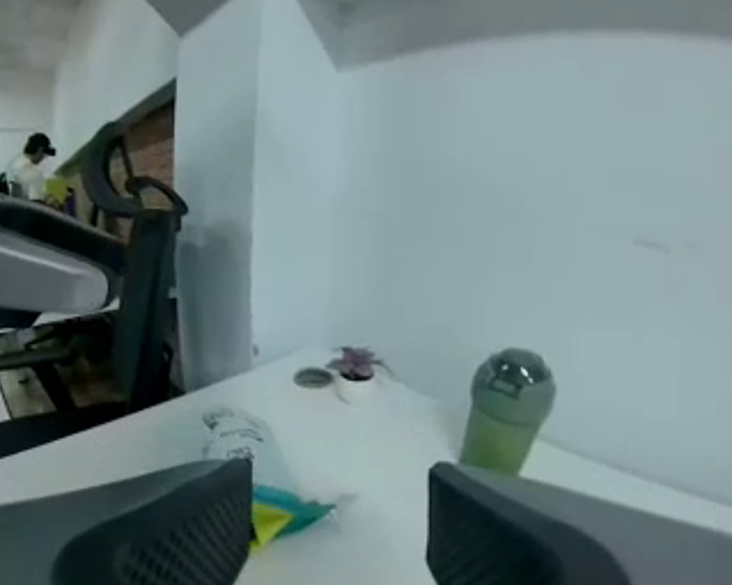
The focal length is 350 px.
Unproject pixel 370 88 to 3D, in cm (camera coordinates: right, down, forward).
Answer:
(1.2, -40.1, 62.4)

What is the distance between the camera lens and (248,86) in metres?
0.563

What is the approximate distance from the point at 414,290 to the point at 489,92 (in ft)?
1.187

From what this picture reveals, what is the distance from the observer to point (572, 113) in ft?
1.387

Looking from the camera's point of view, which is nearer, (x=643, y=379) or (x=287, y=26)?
(x=643, y=379)

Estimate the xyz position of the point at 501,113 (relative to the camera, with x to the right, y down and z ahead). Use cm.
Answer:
(21.1, -27.6, 48.5)

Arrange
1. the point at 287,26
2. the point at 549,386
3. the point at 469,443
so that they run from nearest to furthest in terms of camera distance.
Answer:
1. the point at 549,386
2. the point at 469,443
3. the point at 287,26

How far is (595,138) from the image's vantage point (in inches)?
16.21

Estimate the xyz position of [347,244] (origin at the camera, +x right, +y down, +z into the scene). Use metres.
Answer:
(-0.039, -0.103, 0.729)

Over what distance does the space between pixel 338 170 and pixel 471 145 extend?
294 millimetres

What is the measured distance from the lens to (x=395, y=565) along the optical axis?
263 mm

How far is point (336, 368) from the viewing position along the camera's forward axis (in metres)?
0.506

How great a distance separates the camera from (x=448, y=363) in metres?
0.619

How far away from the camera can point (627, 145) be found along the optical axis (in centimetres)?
38.7

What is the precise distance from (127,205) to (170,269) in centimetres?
15.0

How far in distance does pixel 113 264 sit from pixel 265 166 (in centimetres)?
46.5

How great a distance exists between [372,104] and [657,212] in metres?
0.516

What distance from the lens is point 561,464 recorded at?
39.7 cm

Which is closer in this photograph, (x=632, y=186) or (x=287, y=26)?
(x=632, y=186)

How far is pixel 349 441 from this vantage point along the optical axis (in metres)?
0.431

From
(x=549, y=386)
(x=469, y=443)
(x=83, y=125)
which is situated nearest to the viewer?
(x=549, y=386)

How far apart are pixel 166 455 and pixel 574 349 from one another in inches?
22.66
